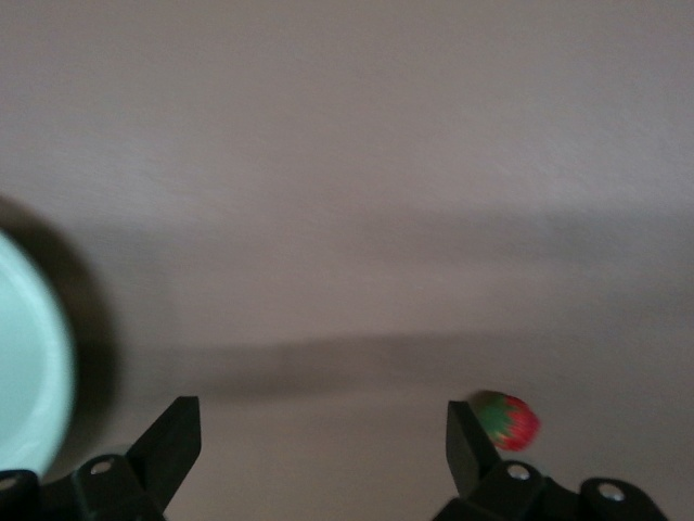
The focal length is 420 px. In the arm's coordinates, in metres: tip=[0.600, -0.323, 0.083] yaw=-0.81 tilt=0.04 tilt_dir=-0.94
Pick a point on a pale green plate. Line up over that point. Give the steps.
Pale green plate: pixel (37, 357)
Spot straight below the gripper: (328, 356)
Gap right in the picture ≈ -0.166 m
Gap up in the picture ≈ 0.007 m
Picture right, in the arm's axes = (cos(yaw), sin(yaw)) = (cos(-0.81), sin(-0.81)) = (0.689, -0.724)
Picture up, in the arm's axes = (-sin(yaw), cos(yaw)) = (0.724, 0.689)
Move = gap right * picture right + gap up * picture up = -0.166 * (0.689, -0.724) + 0.007 * (0.724, 0.689) = (-0.109, 0.125) m
Goal = tip + move = (0.600, -0.323) + (-0.109, 0.125) = (0.491, -0.198) m
Distance to move = sqrt((-0.109)^2 + 0.125^2) = 0.166 m
Lined up before the move (within 0.02 m)? 0.166 >= 0.02, so no
